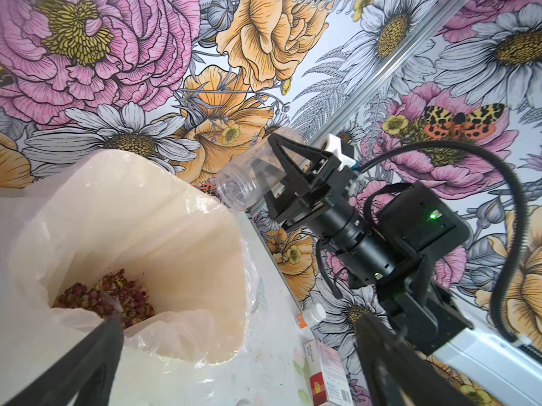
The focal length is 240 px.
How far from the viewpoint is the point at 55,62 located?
1.031 ft

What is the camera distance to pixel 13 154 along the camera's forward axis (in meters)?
0.37

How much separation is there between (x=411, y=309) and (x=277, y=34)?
50.9 centimetres

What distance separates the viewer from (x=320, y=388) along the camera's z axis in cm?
60.7

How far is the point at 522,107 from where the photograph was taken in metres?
0.63

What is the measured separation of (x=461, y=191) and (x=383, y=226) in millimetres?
529

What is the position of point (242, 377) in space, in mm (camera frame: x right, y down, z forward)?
(-62, 339, 501)

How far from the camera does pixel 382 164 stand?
0.77m

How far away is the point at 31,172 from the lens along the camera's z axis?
40.4 cm

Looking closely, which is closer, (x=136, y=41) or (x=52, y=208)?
(x=52, y=208)

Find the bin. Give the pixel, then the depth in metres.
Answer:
[204, 224], 0.340 metres

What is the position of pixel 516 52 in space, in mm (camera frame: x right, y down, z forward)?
(582, -339, 636)

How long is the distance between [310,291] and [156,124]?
71.3 cm

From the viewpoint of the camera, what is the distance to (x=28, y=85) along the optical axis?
312 mm

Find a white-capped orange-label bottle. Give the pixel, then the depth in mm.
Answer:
[310,317], 728 mm

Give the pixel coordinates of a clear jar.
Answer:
(241, 180)

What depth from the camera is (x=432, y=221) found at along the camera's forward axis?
265 mm

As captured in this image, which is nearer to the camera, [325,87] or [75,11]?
[75,11]

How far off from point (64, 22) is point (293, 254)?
0.84 metres

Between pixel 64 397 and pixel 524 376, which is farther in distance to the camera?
pixel 524 376

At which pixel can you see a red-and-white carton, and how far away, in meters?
(329,374), 0.637 meters
